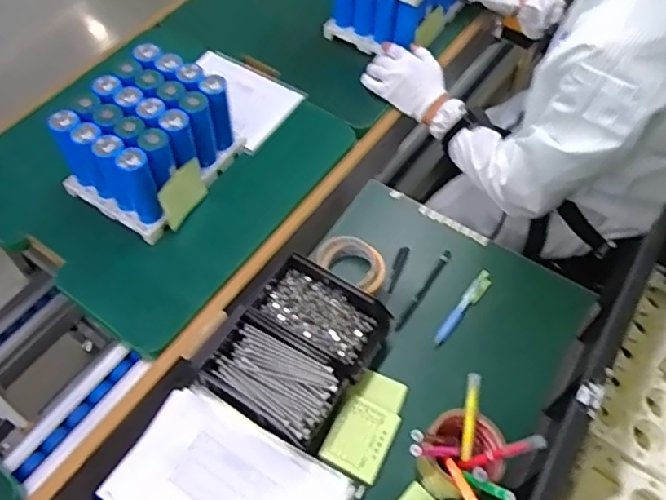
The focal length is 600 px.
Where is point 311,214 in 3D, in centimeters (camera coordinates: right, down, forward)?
(-3.5, -5.8, 94.5)

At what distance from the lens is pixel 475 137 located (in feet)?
3.200

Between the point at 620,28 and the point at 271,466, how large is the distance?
2.171ft

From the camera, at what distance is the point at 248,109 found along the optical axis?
101.8 centimetres

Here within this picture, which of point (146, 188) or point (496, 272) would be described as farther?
point (496, 272)

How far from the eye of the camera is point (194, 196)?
0.896 meters

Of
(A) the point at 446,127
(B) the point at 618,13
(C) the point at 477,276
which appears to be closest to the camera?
(B) the point at 618,13

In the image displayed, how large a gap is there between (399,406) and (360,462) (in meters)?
0.091

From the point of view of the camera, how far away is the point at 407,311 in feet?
2.877

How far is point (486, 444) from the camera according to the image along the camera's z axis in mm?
722

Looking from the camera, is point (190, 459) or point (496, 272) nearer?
point (190, 459)

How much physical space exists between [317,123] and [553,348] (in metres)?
0.532

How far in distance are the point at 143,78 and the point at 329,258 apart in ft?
1.253

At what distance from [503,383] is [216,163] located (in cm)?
52.8

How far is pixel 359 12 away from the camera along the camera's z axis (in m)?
1.074

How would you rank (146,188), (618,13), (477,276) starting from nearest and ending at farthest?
(618,13)
(146,188)
(477,276)

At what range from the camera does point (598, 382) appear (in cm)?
57.9

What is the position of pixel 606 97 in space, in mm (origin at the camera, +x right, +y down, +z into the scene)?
(332, -187, 746)

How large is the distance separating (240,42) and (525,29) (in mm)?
559

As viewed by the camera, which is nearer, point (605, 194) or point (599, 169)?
point (599, 169)

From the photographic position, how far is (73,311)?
4.307 ft

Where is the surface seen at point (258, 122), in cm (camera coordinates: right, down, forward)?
(-12.9, -21.6, 100.4)

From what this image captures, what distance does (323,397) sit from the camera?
726 mm
